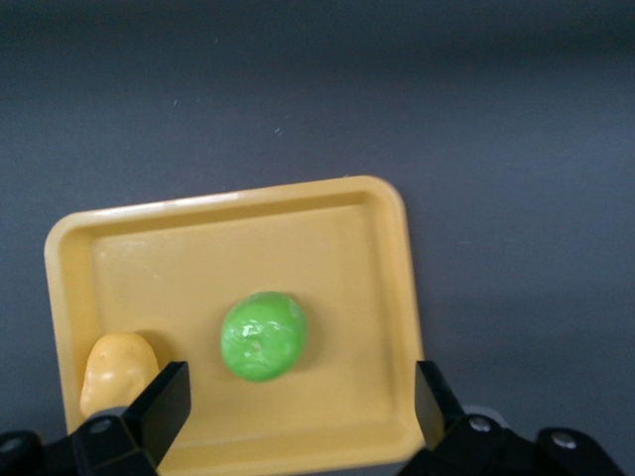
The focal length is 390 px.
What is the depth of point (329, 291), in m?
0.376
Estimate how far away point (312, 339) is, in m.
0.376
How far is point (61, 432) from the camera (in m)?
0.375
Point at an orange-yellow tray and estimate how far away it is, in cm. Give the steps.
Location: (160, 270)
Endpoints: (58, 358), (417, 313)
Apparent size = √((417 - 58)² + (358 - 313)²) = 362 px
True size ≈ 32.1 cm
Depth = focal length · true size / apparent size = 390 · 32.1 / 362 = 34.6 cm
